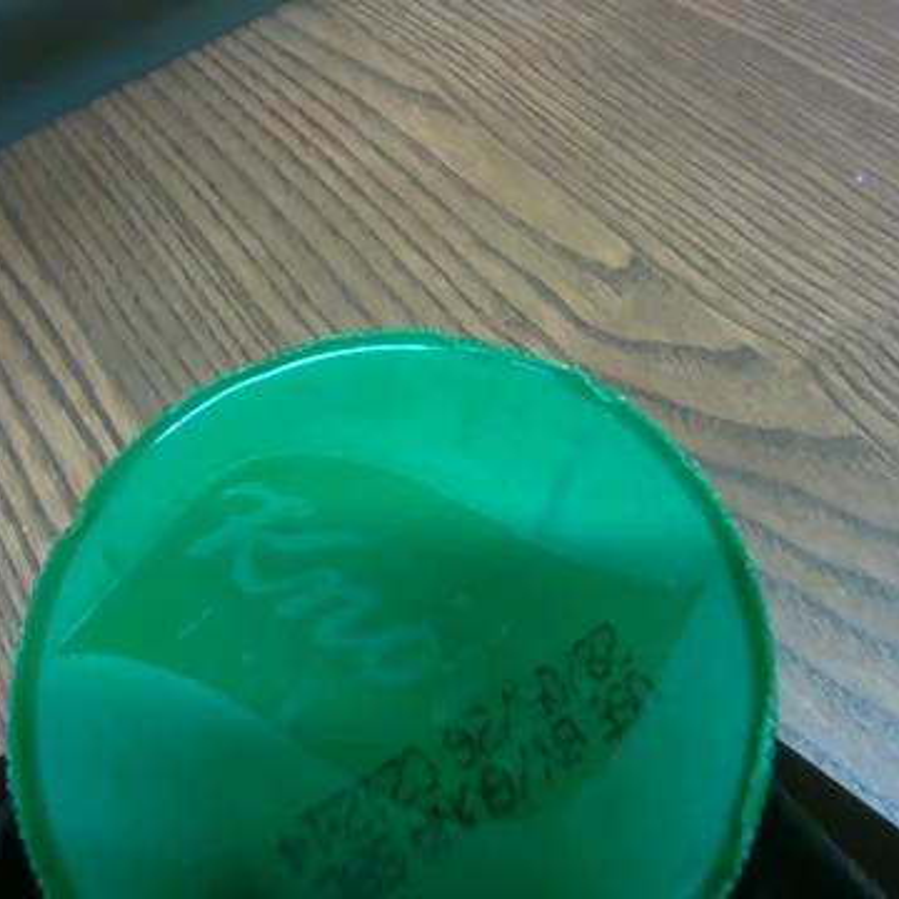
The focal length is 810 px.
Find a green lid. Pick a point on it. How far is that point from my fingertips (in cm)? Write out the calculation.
Where the fingertips would meet: at (413, 743), depth ≈ 9.5 cm
Green lid: at (398, 653), depth ≈ 6.9 cm
Forward = object depth - fingertip depth = 6.9 - 9.5 = -2.6 cm
Right of the fingertips ≈ -0.1 cm
Down from the fingertips ≈ -1.7 cm
Distance = sqrt(forward^2 + right^2 + down^2) = sqrt((-2.6)^2 + (-0.1)^2 + (-1.7)^2) = 3.1 cm
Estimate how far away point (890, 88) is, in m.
0.224
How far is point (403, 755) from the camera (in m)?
0.066
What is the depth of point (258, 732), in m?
0.067
